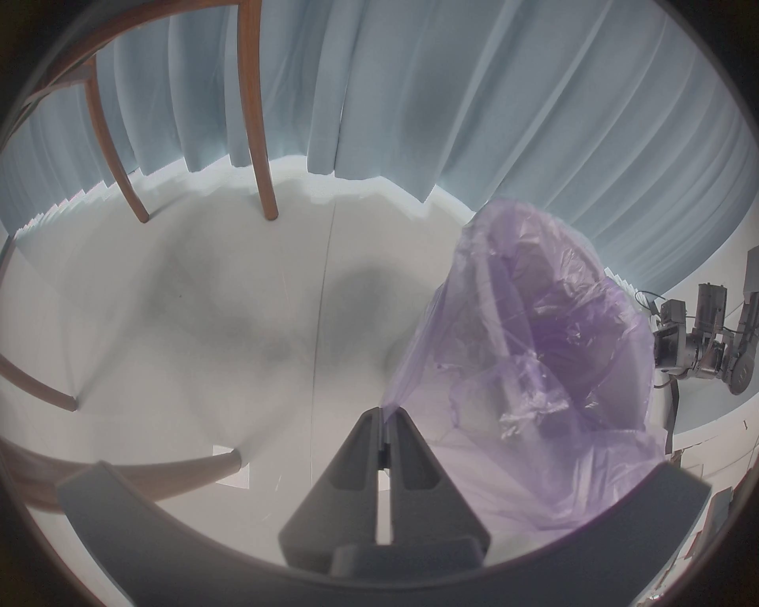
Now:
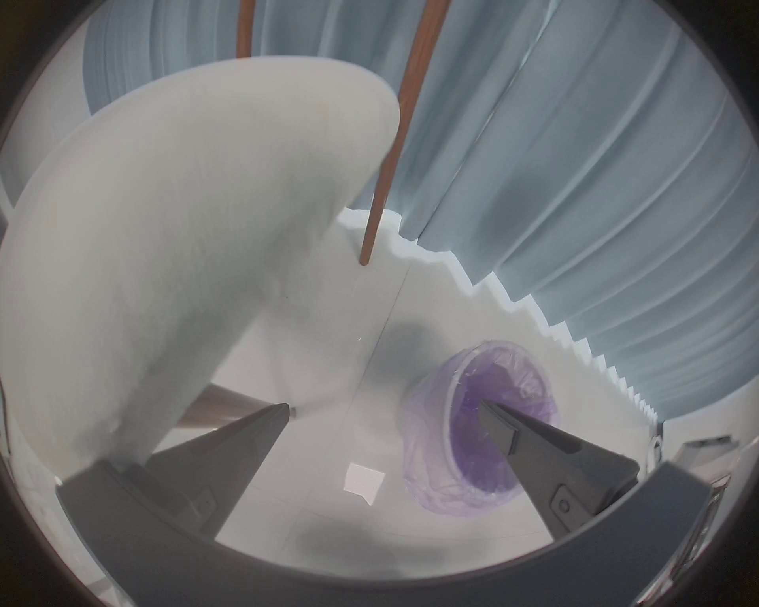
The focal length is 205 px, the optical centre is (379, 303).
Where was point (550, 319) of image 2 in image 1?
hidden
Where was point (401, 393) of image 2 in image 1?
[382, 368]
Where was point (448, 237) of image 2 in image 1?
[370, 159]
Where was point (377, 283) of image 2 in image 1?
[297, 235]
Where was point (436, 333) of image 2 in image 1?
[399, 271]
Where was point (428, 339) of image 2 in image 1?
[391, 281]
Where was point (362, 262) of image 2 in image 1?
[269, 216]
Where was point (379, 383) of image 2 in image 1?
[344, 365]
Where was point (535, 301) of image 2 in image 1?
hidden
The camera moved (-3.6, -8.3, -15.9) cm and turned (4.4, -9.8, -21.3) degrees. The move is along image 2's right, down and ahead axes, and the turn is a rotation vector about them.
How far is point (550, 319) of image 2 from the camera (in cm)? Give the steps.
Match in image 1: hidden, so can't triangulate
Depth: about 64.2 cm
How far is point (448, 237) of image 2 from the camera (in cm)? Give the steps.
Match in image 1: (370, 159)
Lens distortion: too large to triangulate
Depth: about 57.7 cm
